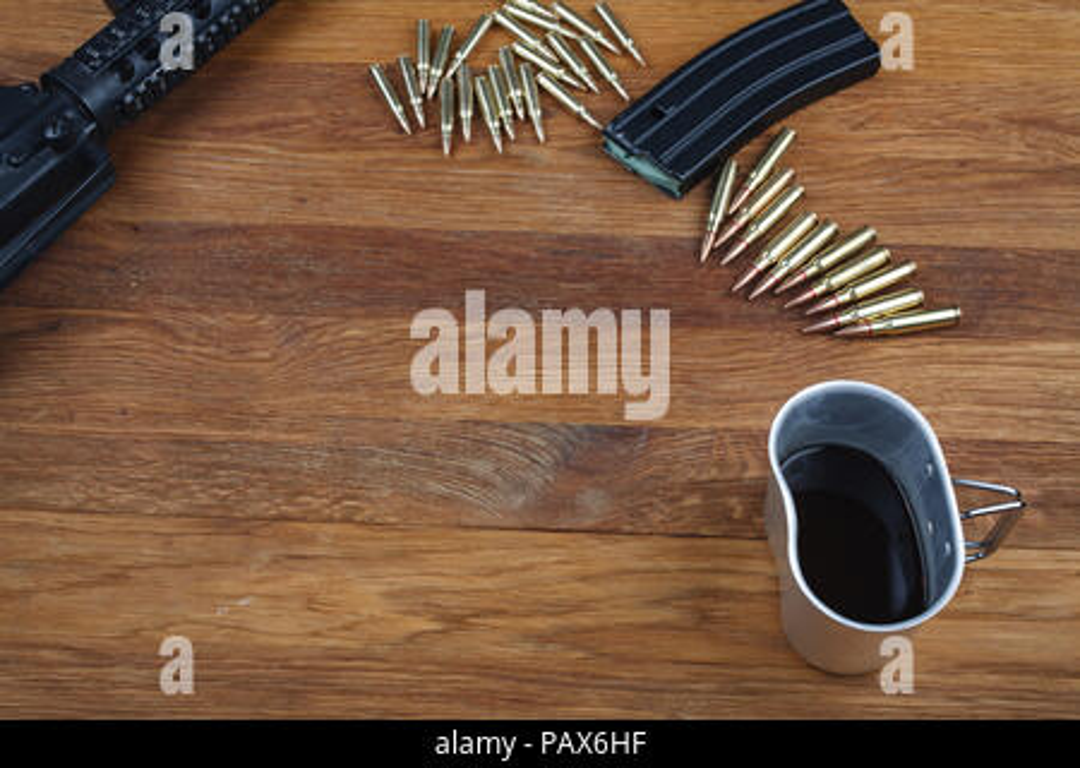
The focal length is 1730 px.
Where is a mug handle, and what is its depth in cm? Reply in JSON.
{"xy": [992, 510], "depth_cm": 68.4}
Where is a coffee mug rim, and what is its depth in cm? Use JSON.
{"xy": [795, 524], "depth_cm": 66.2}
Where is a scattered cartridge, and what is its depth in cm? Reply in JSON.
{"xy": [903, 322], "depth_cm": 77.9}
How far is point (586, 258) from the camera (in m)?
0.810
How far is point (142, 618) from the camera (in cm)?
73.9
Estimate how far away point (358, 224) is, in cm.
82.4
